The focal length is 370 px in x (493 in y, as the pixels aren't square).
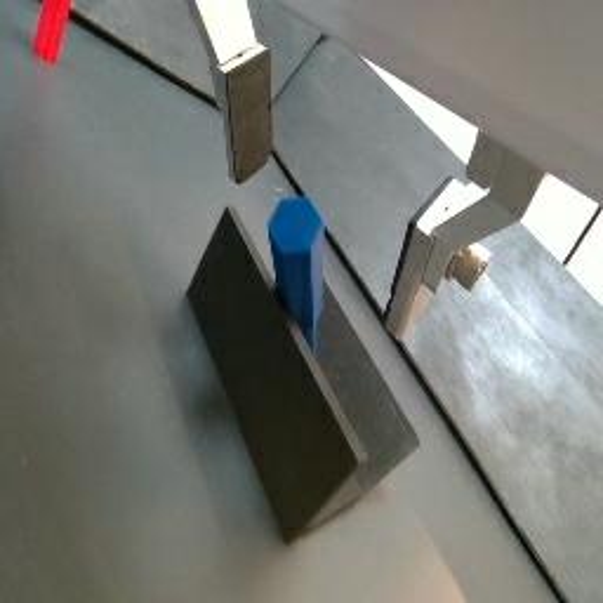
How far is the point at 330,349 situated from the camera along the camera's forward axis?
23.4cm

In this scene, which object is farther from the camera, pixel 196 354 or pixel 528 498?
pixel 528 498

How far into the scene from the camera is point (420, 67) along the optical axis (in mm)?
94

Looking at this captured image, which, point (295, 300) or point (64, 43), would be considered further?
point (64, 43)

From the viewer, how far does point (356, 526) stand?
0.632ft

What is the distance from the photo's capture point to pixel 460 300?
15.29 inches

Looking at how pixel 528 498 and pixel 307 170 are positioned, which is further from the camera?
pixel 307 170

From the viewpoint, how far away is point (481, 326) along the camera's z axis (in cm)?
37.5

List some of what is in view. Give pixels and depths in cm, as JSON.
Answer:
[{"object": "dark fixture", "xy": [283, 413], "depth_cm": 16.4}]

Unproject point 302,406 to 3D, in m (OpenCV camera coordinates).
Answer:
(0.004, 0.033, 0.157)

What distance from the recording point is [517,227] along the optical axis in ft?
1.393

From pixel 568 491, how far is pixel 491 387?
0.084 metres

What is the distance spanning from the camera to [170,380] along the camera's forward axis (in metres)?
0.172

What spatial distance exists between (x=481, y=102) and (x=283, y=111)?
0.484 m

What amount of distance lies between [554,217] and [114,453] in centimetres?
54.4

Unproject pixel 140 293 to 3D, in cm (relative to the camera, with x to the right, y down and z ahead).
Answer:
(-8.1, -0.4, 19.3)

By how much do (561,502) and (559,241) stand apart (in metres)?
0.276

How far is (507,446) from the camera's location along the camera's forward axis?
1.069 feet
